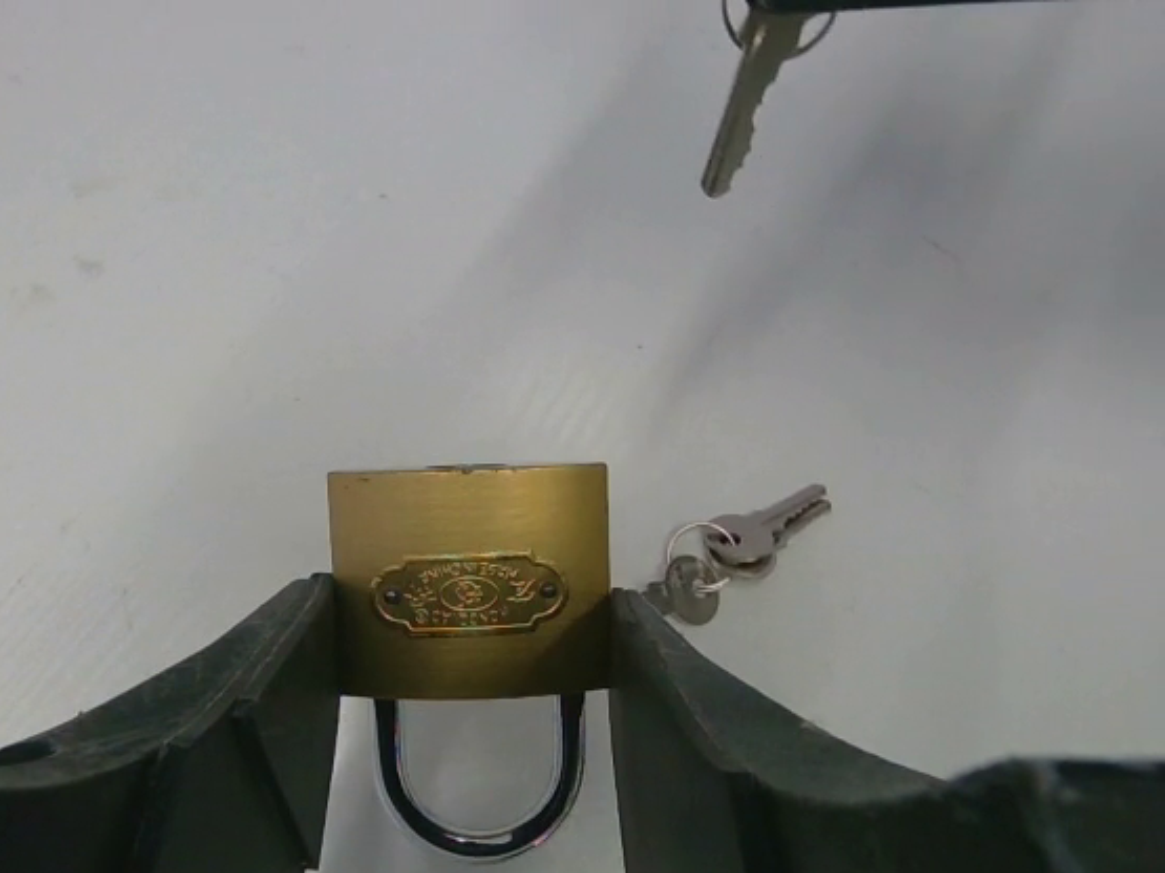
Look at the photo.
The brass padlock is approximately 4.7 centimetres in width.
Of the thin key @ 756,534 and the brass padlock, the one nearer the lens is the brass padlock.
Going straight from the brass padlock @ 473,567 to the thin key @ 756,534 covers 12.4 centimetres.
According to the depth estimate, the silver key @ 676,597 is 22.8 centimetres from the camera.
